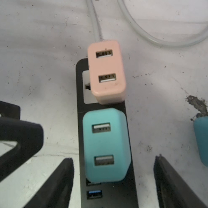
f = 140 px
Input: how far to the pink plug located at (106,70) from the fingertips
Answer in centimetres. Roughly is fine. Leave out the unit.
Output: 6
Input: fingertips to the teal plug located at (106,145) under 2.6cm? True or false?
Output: true
